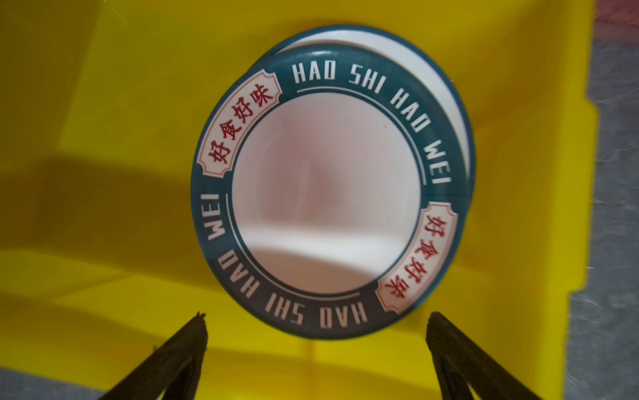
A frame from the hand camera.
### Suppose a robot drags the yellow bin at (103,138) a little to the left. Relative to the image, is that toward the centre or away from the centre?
Away from the centre.

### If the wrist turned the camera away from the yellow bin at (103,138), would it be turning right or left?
Right.

